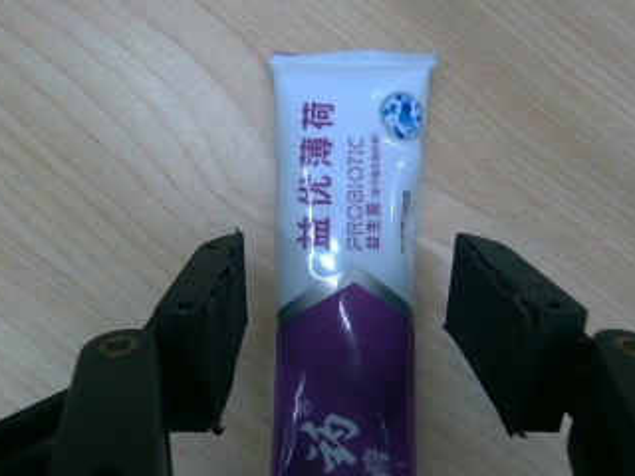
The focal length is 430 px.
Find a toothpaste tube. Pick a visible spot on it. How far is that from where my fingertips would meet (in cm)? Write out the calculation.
Where the fingertips would meet: at (346, 262), depth ≈ 11.2 cm
Toothpaste tube: at (350, 94), depth ≈ 11.1 cm
Forward = object depth - fingertip depth = 11.1 - 11.2 = -0.1 cm
Right of the fingertips ≈ 0.1 cm
Down from the fingertips ≈ -4.4 cm
Straight-line distance = sqrt(forward^2 + right^2 + down^2) = sqrt((-0.1)^2 + 0.1^2 + (-4.4)^2) = 4.4 cm
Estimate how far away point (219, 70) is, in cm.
12.7
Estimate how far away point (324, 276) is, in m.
0.102
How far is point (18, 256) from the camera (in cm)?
12.1
